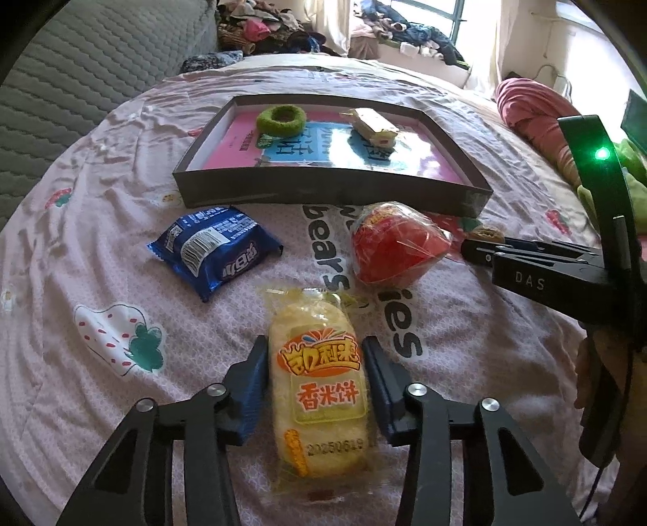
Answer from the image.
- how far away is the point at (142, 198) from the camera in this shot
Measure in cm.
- I'd estimate 19.5 centimetres.
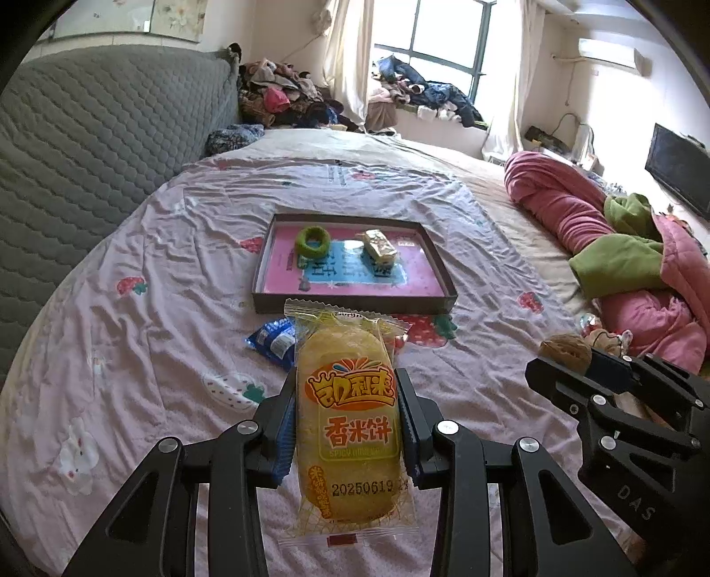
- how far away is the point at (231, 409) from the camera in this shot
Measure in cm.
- I'd estimate 25.6 centimetres.
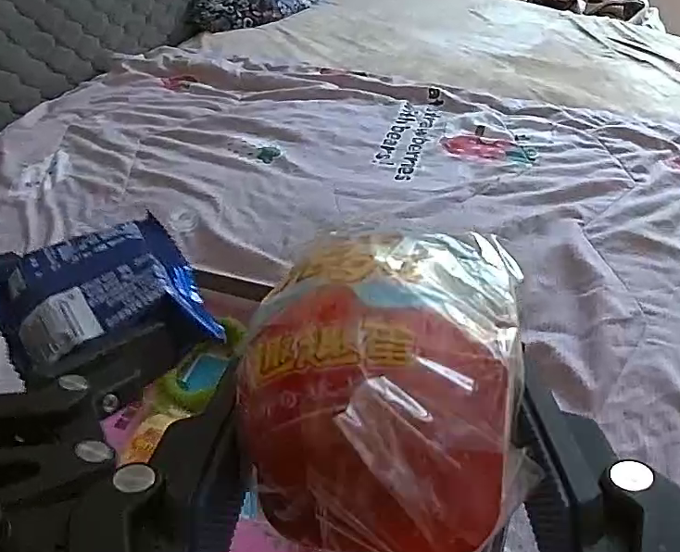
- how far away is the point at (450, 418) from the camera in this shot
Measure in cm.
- I'd estimate 7.9 centimetres.
